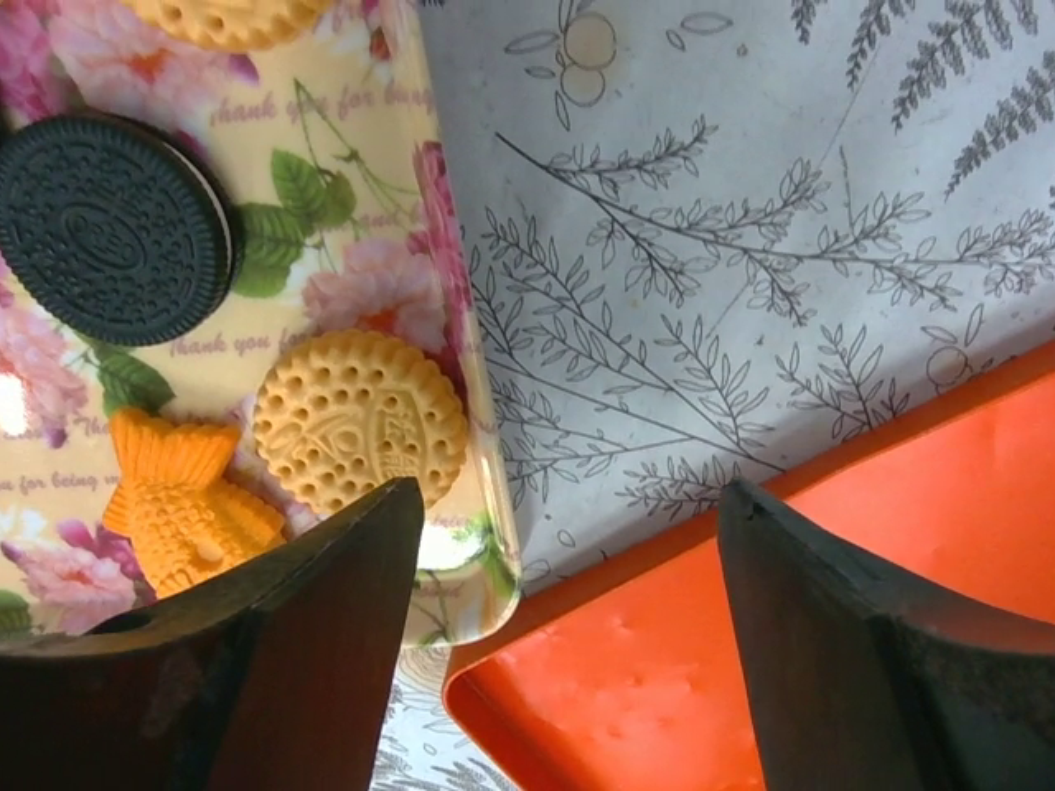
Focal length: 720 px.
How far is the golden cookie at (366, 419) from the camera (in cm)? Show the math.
Real size: about 4.9 cm
Edges: (254, 429), (464, 412)
Size in the image = sqrt((464 - 254)^2 + (429 - 412)^2) = 211 px
Distance = focal length * real size / size in the image = 720 * 4.9 / 211 = 16.7 cm
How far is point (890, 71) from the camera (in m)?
0.14
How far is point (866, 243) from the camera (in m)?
0.15
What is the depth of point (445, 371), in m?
0.17
